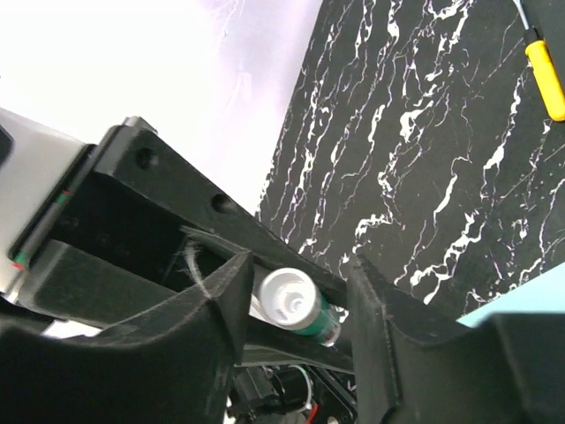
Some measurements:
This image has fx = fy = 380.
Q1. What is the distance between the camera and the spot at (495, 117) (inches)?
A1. 15in

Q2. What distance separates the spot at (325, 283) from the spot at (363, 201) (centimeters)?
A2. 38cm

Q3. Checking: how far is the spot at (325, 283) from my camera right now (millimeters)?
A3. 155mm

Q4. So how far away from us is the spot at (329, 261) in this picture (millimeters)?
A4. 560mm

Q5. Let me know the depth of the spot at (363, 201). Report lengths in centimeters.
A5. 52cm

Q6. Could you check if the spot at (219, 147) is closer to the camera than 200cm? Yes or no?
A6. yes

